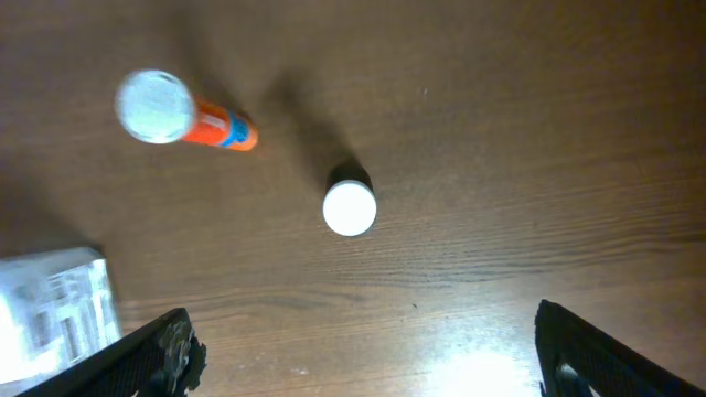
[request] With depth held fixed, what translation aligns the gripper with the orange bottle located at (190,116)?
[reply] left 0.080m, then up 0.034m
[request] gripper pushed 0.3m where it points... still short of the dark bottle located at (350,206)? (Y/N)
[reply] N
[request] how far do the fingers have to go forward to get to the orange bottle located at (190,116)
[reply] about 0.105m
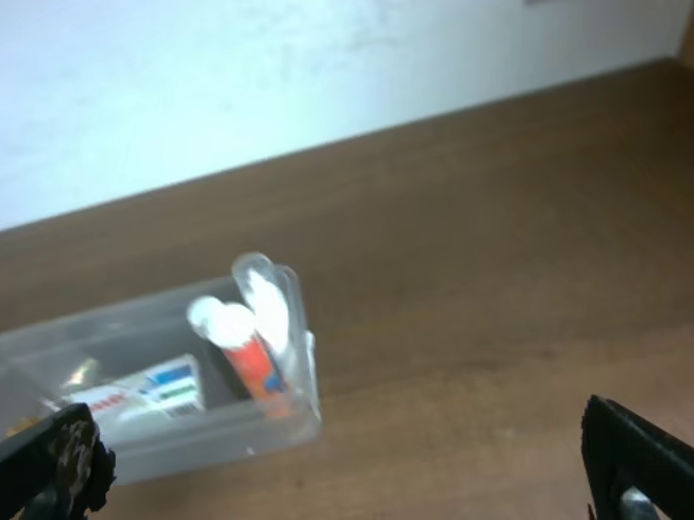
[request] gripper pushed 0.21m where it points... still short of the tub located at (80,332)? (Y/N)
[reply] Y
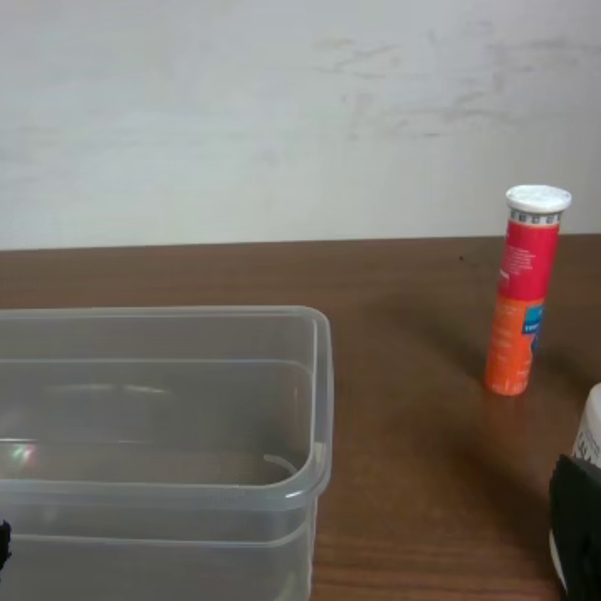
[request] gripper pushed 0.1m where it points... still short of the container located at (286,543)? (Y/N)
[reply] N
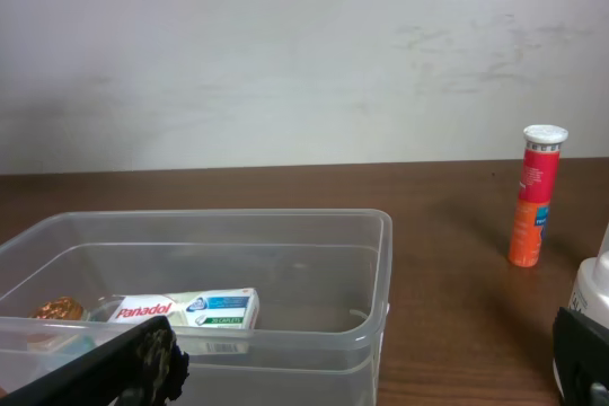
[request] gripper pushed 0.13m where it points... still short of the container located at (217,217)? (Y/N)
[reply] Y
